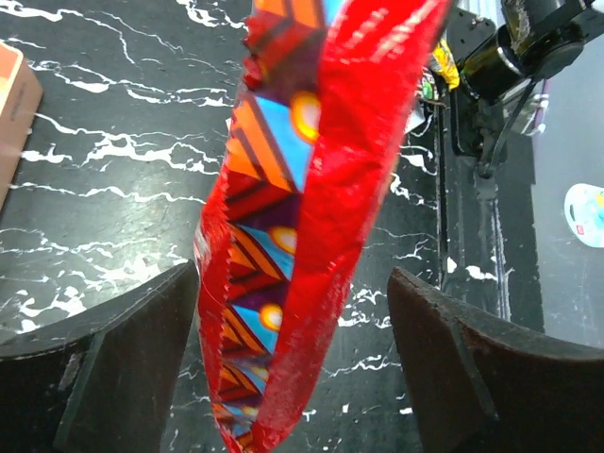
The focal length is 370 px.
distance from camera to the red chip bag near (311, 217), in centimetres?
Estimated at 6.9 cm.
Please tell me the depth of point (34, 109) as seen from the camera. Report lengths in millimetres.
Approximately 286 mm.
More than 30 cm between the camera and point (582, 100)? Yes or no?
yes
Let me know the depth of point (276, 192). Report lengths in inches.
2.7 in.
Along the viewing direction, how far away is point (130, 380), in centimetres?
It's about 9.4 cm away.
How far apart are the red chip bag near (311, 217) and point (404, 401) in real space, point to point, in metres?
Around 0.313 m.
